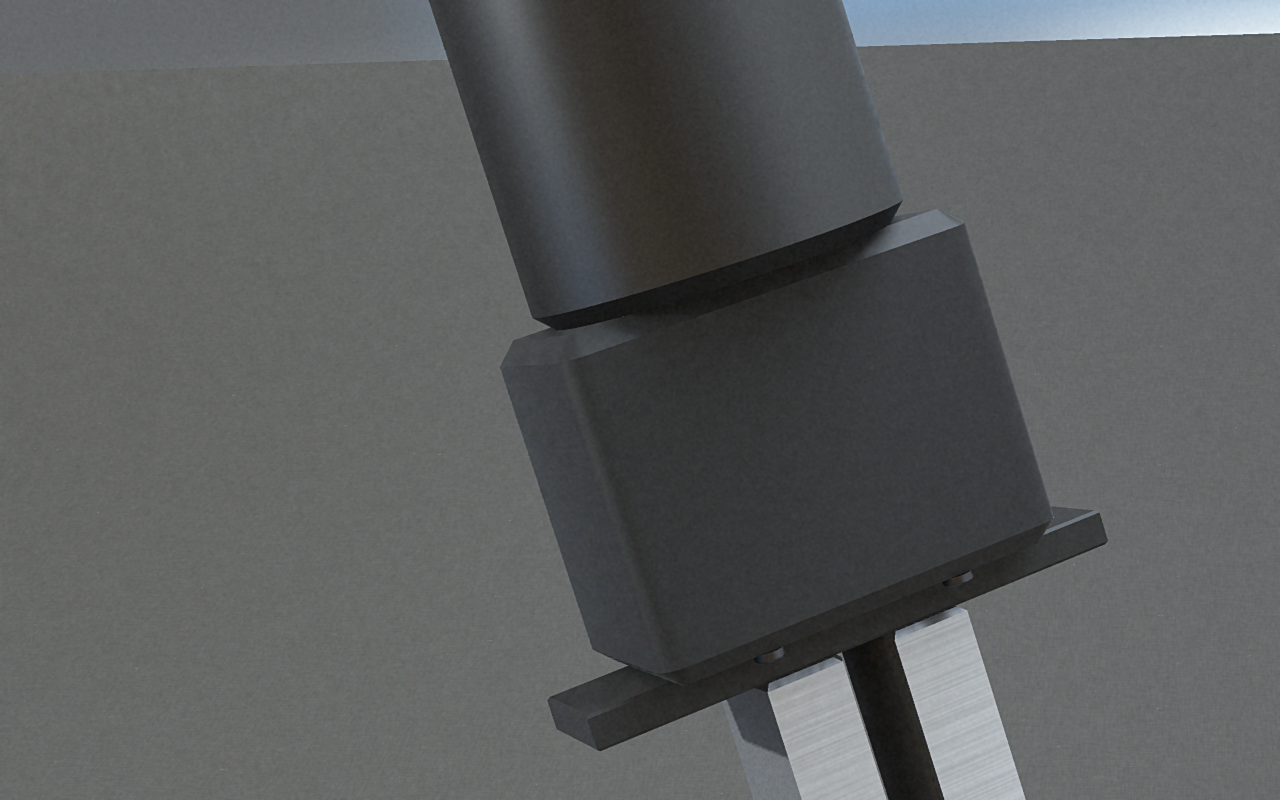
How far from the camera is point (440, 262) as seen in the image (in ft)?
11.96

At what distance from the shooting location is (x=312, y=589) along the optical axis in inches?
102.90

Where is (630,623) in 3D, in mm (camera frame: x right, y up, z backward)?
(-1, -34, -332)

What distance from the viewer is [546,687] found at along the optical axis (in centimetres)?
235.6

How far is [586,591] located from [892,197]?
80 mm

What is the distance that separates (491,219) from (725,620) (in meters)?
3.53

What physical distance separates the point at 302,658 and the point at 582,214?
2197mm

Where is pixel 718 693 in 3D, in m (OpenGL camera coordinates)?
(0.012, -0.046, -0.336)

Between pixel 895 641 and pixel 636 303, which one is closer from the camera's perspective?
pixel 636 303

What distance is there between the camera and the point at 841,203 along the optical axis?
1.060 ft

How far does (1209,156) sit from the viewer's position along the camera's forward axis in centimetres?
378.3

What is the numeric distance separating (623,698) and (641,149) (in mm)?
84

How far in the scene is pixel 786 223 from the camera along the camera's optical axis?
318mm

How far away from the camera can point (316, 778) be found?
7.325 ft

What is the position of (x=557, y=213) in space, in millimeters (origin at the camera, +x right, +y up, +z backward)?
(-12, 28, -324)

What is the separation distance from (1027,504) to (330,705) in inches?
81.99

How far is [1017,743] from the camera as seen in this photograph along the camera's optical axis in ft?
7.13

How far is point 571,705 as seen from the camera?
340 mm
